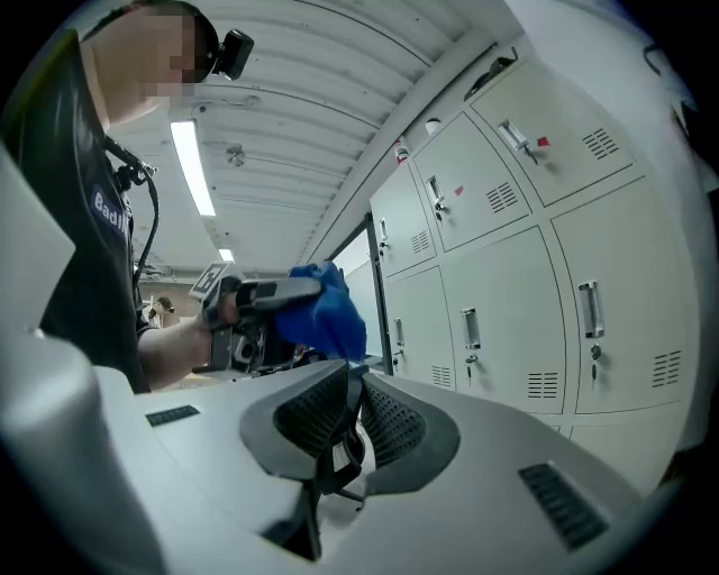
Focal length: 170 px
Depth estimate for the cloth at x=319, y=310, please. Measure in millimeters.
160

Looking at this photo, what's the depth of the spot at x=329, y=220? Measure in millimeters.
2454

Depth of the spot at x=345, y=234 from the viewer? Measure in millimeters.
2736

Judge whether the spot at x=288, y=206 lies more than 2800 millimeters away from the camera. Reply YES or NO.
NO.

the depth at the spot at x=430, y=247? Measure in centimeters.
52.8

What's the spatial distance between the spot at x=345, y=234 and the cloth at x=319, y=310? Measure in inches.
106.7

